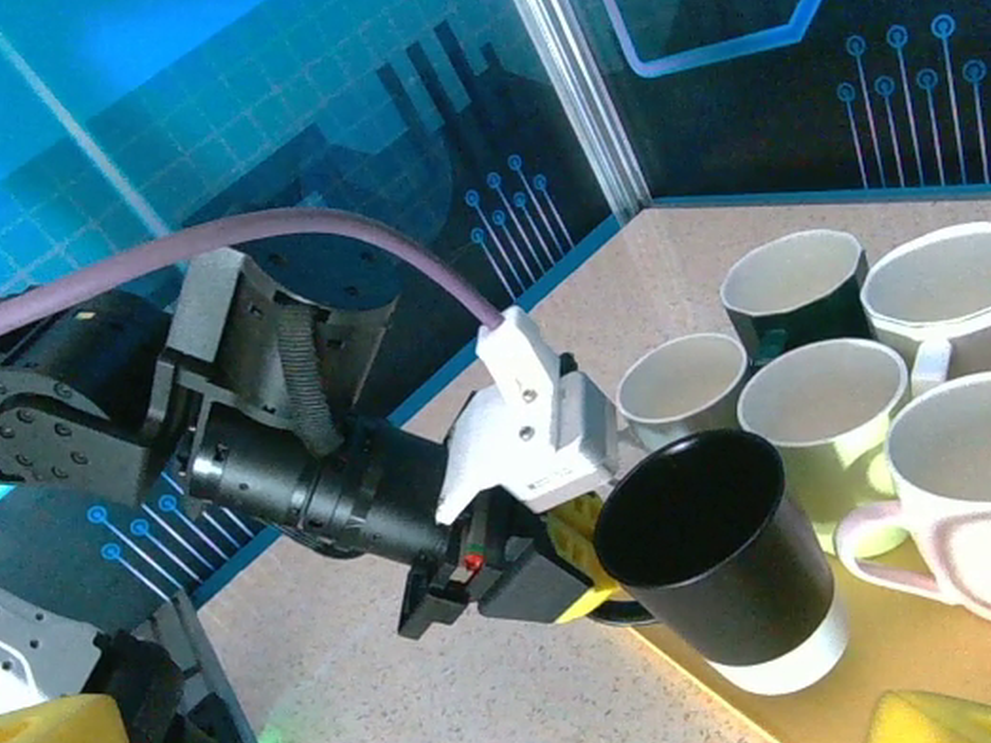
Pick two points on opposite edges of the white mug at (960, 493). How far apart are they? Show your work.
True span ≈ 10.3 cm
Edges: (960, 380), (960, 603)
Span in pixels = 603 - 380 = 223 px
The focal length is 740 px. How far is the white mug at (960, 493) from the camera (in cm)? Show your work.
Distance = focal length × true span / span in pixels = 740 × 10.3 / 223 = 34.2 cm
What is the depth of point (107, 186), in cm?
67.8
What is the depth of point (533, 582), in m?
0.325
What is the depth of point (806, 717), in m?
0.365
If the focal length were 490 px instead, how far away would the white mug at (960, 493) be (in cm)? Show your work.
Distance = focal length × true span / span in pixels = 490 × 10.3 / 223 = 22.6 cm
